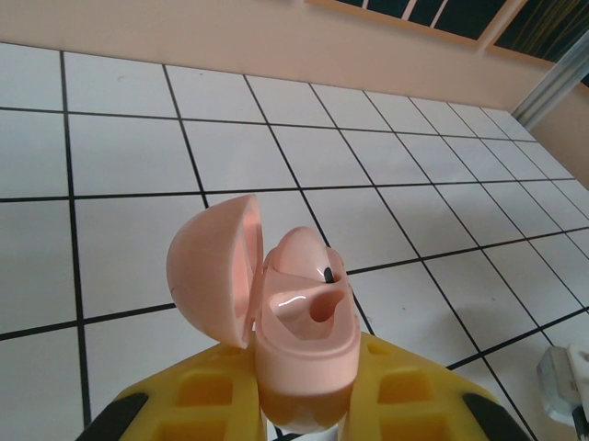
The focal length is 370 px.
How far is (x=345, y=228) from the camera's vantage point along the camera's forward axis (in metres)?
0.36

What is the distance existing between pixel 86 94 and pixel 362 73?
373 millimetres

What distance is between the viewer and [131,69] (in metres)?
0.39

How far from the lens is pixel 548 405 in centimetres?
22.8

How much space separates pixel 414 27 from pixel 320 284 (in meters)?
0.54

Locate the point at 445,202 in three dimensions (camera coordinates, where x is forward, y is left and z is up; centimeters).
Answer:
(45.0, -19.0, 2.5)

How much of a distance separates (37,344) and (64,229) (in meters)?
0.08

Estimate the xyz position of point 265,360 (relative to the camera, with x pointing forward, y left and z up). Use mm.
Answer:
(64, 5, -24)

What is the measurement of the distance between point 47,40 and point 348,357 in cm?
44.0

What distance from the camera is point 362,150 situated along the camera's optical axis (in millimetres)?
456

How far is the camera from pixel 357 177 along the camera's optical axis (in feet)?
1.36

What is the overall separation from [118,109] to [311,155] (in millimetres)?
201

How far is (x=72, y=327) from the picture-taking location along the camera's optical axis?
21.6cm

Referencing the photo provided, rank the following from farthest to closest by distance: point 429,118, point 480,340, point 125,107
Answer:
point 429,118 > point 125,107 > point 480,340

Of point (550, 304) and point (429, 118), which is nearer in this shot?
point (550, 304)

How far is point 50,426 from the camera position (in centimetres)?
18.4

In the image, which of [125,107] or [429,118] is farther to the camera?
[429,118]

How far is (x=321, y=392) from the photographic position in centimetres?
6.3

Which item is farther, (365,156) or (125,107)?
(365,156)

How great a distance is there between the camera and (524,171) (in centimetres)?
59.9

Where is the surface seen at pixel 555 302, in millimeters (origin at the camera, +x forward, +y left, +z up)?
(403, -294, -90)

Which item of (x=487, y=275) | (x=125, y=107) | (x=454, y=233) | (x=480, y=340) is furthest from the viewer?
(x=454, y=233)

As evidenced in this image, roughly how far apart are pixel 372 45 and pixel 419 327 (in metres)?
0.39
